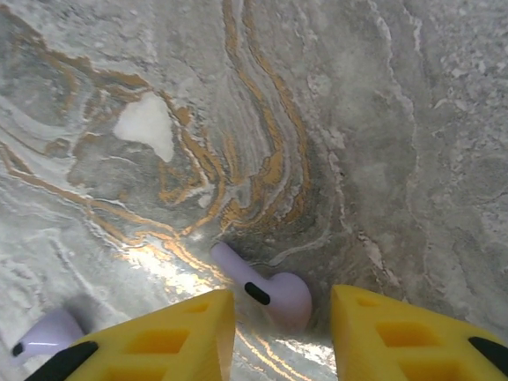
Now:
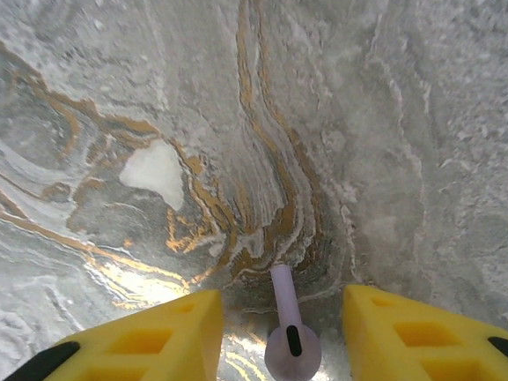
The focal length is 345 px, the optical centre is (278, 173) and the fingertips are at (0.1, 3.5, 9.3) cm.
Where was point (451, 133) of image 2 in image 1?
[444, 71]
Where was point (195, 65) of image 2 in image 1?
[181, 16]
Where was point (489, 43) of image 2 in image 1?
out of view
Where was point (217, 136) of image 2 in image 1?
[204, 86]
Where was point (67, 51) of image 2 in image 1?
[64, 11]
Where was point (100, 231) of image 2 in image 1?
[97, 184]
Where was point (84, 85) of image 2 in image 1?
[79, 42]
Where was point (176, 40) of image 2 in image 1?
out of view
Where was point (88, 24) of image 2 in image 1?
out of view
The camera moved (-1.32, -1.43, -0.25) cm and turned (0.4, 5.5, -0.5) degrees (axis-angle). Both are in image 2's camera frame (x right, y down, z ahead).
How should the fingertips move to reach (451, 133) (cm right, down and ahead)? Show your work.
Match in image 1: (444, 71)
Lens distortion: small
With the camera's turn undone = (444, 71) rotated by (-0.4, -5.5, 0.5) degrees = (405, 79)
Parallax in y = 79 − 133 = -54 px
Pixels from centre = 79 − 173 = -94 px
Depth = (focal length × move down − pixels from centre × move ahead) ÷ parallax = (345 × (-1.43) − (-94) × (-0.25)) ÷ (-54) = (-493.35 − 23.5) ÷ (-54) = -516.85 ÷ (-54) = 9.6 cm
Right of the camera = (x − centre x) × depth ÷ focal length = (451 − 278) × 9.6 ÷ 345 = 4.8 cm
Down from the camera = (y − centre y) × depth ÷ focal length = (133 − 173) × 9.6 ÷ 345 = -1.1 cm
Offset = (right, down, depth) − fingertips = (4.8, -1.1, 9.6) − (0.1, 3.5, 9.3) = (4.7, -4.6, 0.3) cm
Is that point where the fingertips would close? no
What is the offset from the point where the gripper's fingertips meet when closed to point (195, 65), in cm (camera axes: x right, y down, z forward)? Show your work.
Match in image 1: (181, 16)
Lens distortion: small
With the camera's turn undone = (181, 16) rotated by (-0.4, -5.5, 0.5) degrees = (146, 13)
Parallax in y = 13 − 65 = -52 px
Pixels from centre = 13 − 173 = -160 px
Depth = (focal length × move down − pixels from centre × move ahead) ÷ parallax = (345 × (-1.43) − (-160) × (-0.25)) ÷ (-52) = (-493.35 − 40) ÷ (-52) = -533.35 ÷ (-52) = 10.3 cm
Right of the camera = (x − centre x) × depth ÷ focal length = (195 − 278) × 10.3 ÷ 345 = -2.5 cm
Down from the camera = (y − centre y) × depth ÷ focal length = (65 − 173) × 10.3 ÷ 345 = -3.2 cm
Offset = (right, down, depth) − fingertips = (-2.5, -3.2, 10.3) − (0.1, 3.5, 9.3) = (-2.6, -6.7, 1.0) cm
Is that point where the fingertips would close? no
